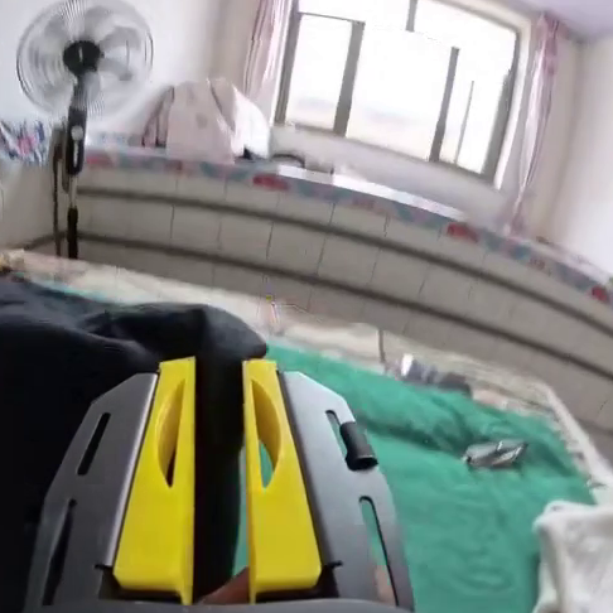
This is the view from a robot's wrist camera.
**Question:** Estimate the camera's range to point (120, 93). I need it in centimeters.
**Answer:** About 107.6 cm.

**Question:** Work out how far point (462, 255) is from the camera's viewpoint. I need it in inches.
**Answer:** About 59.0 in.

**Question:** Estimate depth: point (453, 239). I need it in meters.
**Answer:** About 1.476 m.

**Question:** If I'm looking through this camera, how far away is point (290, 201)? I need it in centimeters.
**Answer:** About 147.4 cm.

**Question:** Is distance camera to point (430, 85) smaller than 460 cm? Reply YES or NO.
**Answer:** YES.

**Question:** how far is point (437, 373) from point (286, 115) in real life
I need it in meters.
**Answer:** About 3.286 m.

